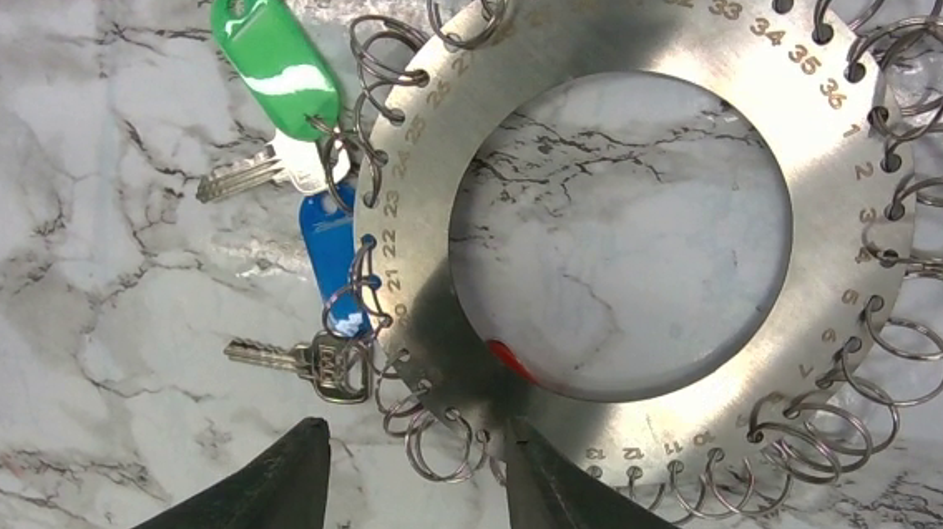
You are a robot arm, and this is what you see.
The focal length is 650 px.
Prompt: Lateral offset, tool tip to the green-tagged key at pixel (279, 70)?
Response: left 1.5 in

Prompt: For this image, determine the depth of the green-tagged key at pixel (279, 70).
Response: 7.2 in

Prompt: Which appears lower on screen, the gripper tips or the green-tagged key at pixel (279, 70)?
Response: the gripper tips

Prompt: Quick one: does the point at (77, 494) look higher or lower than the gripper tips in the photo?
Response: lower

